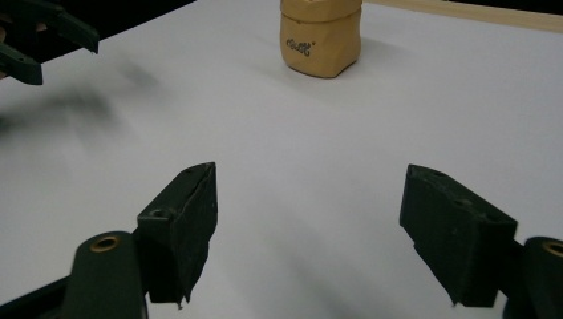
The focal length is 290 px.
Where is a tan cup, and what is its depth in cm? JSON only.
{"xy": [319, 32], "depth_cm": 26.4}
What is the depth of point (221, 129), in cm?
27.0
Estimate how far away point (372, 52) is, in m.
0.319
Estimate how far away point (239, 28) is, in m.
0.433
